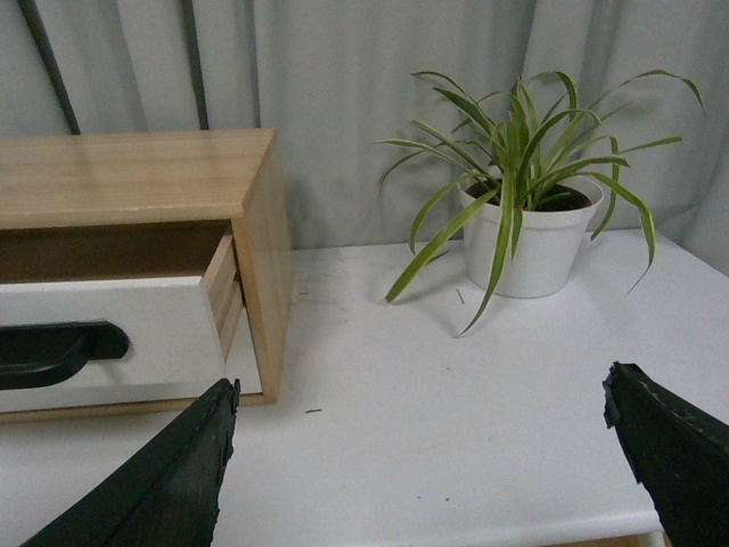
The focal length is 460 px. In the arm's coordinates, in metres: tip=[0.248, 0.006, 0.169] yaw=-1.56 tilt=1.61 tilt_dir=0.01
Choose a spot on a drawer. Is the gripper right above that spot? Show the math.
Drawer: pixel (127, 331)
Going straight down, the gripper lands: below the image
Offset right in the image: about -0.160 m
Offset up in the image: about 0.157 m
Image right, in the arm's axes = (cos(yaw), sin(yaw)) = (cos(-1.56), sin(-1.56)) = (0.011, -1.000)
Image up, in the arm's axes = (-sin(yaw), cos(yaw)) = (1.000, 0.011)
Move = offset right * image right + offset up * image up = -0.160 * (0.011, -1.000) + 0.157 * (1.000, 0.011) = (0.155, 0.162) m
Goal = tip + move = (0.248, 0.006) + (0.155, 0.162) = (0.403, 0.168) m
Distance to move = sqrt(0.155^2 + 0.162^2) = 0.224 m
Lined up (within 0.02 m)? 0.224 >= 0.02, so no
